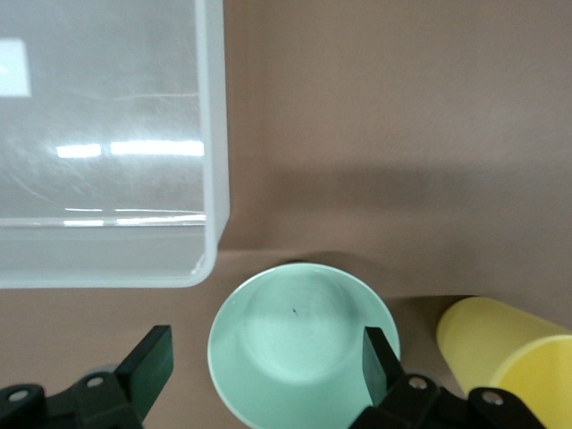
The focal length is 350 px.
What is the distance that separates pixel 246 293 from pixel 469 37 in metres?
0.232

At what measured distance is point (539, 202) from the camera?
9.88 inches

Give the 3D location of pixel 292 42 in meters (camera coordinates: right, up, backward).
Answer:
(0.003, 0.119, -0.233)

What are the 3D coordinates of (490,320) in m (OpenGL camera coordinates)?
(0.126, -0.064, -0.214)

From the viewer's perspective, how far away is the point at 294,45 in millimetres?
233

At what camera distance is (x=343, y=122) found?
0.792 feet

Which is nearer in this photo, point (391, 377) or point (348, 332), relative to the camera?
point (391, 377)

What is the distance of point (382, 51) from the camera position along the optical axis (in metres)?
0.235

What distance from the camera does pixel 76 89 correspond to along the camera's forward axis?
0.234 meters

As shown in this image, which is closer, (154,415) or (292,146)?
(292,146)

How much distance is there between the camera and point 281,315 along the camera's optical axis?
258mm

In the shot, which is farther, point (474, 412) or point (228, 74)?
point (228, 74)

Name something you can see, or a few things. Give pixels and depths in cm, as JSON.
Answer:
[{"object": "bowl", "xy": [299, 340], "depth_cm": 26.1}]

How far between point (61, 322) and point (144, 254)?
12.6 centimetres

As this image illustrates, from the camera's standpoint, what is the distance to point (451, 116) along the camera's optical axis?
0.242 m

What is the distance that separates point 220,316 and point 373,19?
221 mm

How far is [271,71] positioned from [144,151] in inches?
4.09

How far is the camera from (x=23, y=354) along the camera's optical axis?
26.2cm
